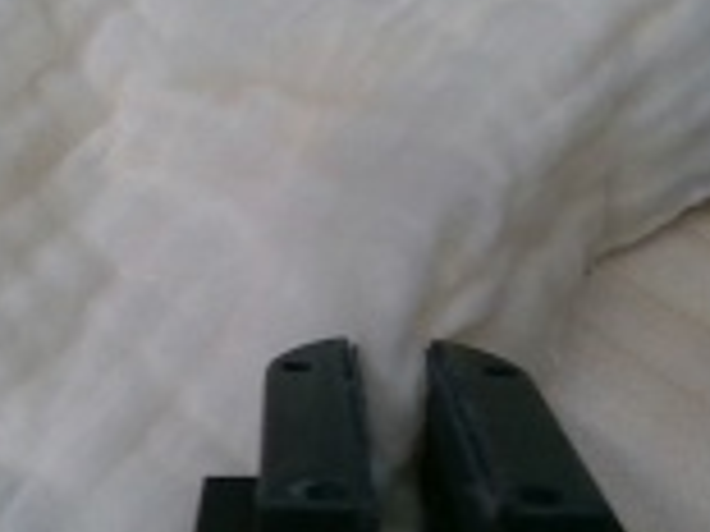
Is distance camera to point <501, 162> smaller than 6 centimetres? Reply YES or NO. NO.
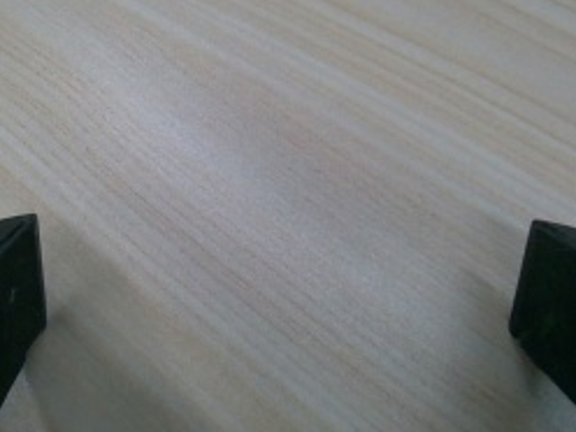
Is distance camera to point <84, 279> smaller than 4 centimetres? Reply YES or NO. NO.
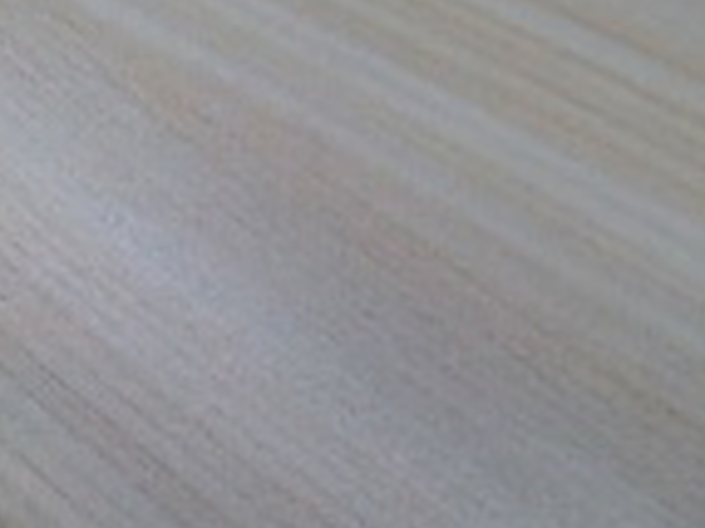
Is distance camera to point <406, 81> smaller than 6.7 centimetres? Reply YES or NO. NO.
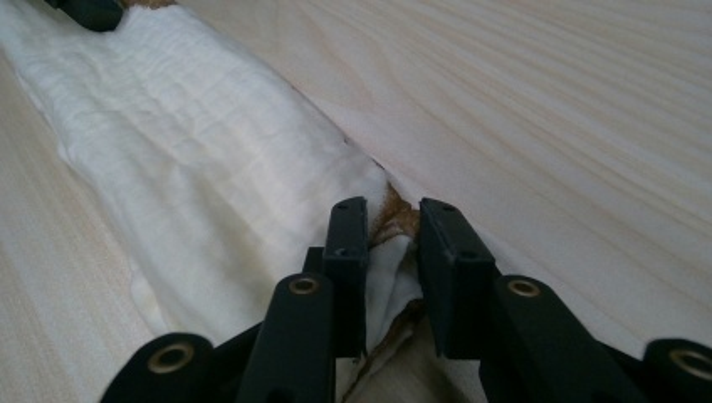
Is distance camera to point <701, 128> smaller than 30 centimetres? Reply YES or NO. YES.
